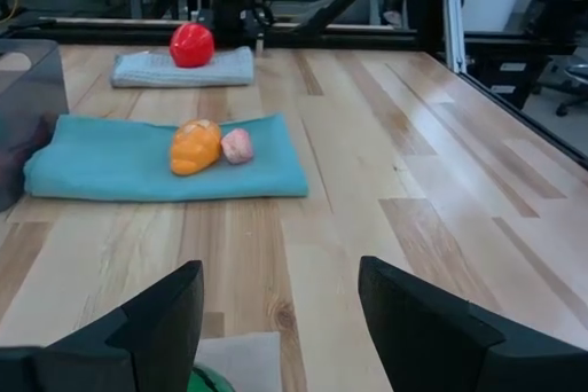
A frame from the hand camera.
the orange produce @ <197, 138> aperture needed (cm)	4.4
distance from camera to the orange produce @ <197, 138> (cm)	32.5
